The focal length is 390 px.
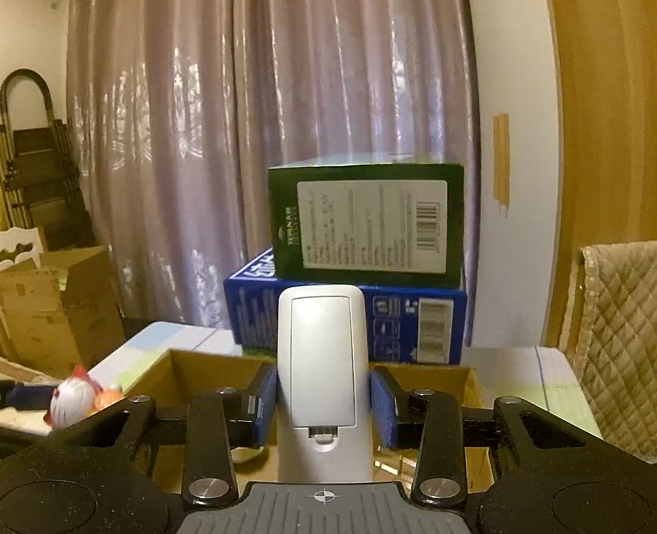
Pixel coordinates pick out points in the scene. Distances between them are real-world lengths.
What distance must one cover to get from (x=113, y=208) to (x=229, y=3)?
1.069 metres

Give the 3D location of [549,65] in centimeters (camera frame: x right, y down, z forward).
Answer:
(34.7, -32.0, 48.8)

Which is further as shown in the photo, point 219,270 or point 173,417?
point 219,270

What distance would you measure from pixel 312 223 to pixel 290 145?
1.065 meters

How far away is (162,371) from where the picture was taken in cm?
39.9

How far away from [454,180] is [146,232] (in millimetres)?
1615

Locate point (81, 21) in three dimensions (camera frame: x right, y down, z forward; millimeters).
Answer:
(-1242, -1260, 1411)

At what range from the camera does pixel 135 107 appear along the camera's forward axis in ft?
4.847

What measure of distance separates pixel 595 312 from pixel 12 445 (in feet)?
2.147

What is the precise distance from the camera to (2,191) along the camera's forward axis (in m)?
1.242

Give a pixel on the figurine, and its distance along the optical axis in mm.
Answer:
(72, 398), 202 mm

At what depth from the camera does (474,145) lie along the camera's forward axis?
4.057 feet

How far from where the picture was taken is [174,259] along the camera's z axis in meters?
1.684

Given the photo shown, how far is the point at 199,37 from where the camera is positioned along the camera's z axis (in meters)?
1.337

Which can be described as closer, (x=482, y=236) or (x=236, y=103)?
(x=482, y=236)

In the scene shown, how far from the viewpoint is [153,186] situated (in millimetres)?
1571

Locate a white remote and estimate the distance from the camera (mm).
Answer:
[324, 364], 137 mm

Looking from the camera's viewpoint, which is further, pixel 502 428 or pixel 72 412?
pixel 72 412

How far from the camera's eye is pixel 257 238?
58.25 inches
